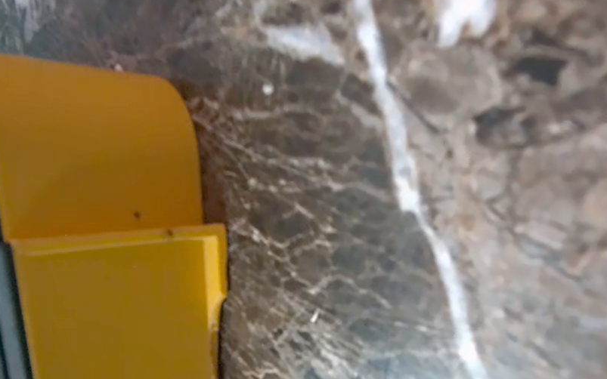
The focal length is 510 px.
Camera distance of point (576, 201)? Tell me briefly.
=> That's 2.4in.
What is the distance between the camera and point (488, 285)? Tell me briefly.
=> Roughly 2.8in from the viewpoint.
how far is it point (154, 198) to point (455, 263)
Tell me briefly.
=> Looks like 2.7in.
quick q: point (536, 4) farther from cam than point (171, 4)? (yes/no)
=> no
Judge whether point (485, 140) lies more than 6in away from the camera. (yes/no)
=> no
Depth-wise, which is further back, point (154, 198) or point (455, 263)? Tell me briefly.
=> Point (154, 198).
